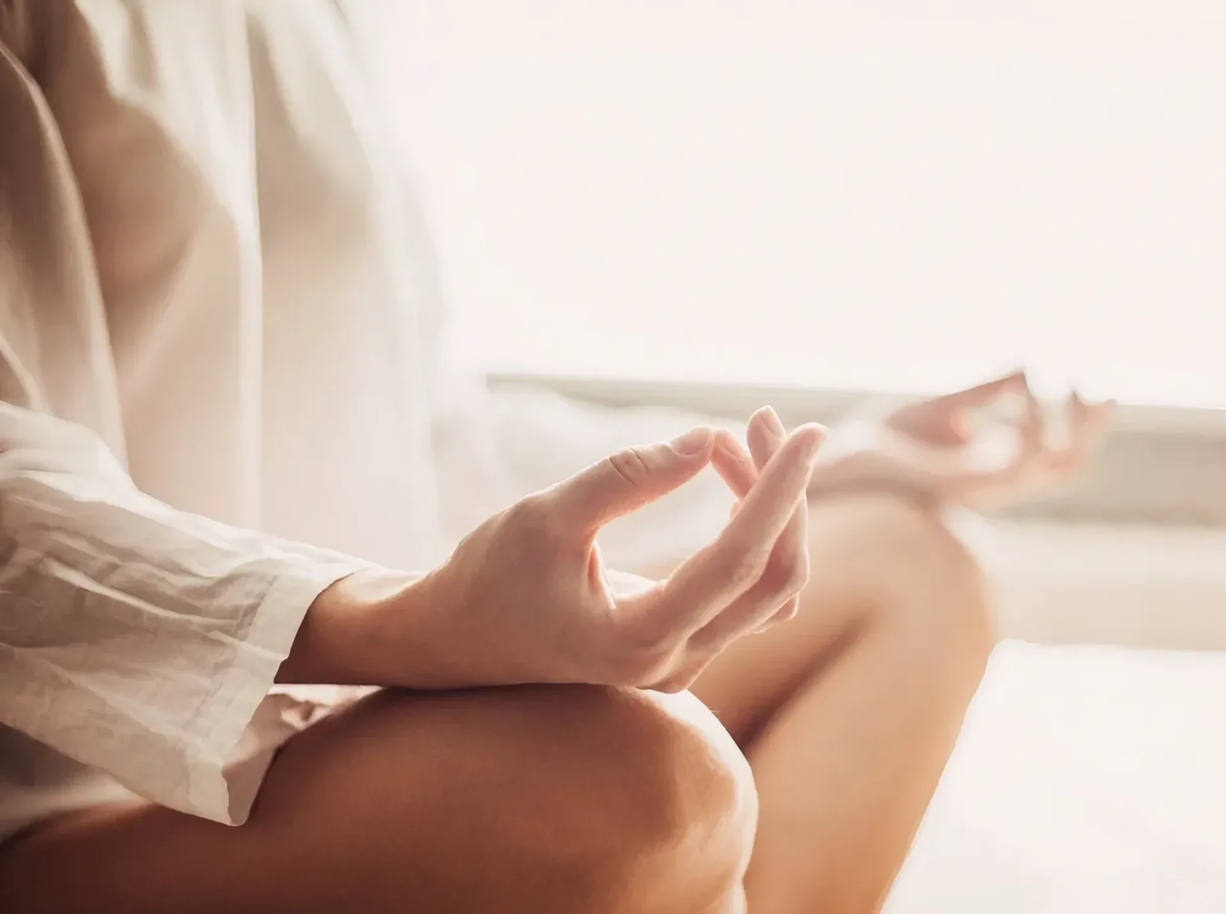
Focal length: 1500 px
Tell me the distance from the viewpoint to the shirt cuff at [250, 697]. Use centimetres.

50.9

